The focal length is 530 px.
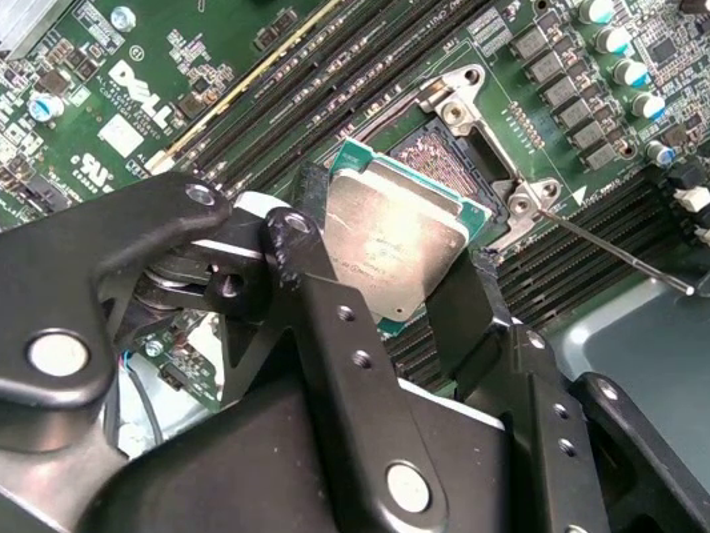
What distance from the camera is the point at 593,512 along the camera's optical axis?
2.98 inches

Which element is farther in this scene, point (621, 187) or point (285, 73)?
point (621, 187)

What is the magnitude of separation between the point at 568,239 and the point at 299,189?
0.135 meters

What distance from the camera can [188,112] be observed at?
19.4 cm

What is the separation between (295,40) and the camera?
0.597 feet

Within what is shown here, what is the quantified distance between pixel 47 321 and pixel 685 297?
0.232 m

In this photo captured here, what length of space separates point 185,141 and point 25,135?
0.062 m

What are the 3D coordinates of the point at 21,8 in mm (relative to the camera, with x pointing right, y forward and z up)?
(-108, 168, 84)

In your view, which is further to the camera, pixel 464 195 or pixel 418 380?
pixel 418 380

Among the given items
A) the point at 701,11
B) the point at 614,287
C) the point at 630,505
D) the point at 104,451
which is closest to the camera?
the point at 104,451

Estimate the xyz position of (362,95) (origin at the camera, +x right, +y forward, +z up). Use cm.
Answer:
(0.3, 19.1, 6.2)

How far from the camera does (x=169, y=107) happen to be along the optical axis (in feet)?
0.636

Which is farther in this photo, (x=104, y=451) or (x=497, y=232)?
(x=497, y=232)

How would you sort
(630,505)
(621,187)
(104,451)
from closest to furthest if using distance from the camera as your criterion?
(104,451) < (630,505) < (621,187)

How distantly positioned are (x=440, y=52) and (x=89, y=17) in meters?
0.122

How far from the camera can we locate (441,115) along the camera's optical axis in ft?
0.626

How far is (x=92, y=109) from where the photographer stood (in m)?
0.194

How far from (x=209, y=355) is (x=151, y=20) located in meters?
0.118

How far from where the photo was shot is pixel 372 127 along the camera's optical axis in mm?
196

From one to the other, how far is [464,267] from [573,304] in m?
0.112

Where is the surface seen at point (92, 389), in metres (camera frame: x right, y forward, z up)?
(-0.030, 0.060, -0.014)

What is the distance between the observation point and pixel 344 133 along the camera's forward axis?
19.7cm

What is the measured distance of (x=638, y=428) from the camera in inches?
4.08
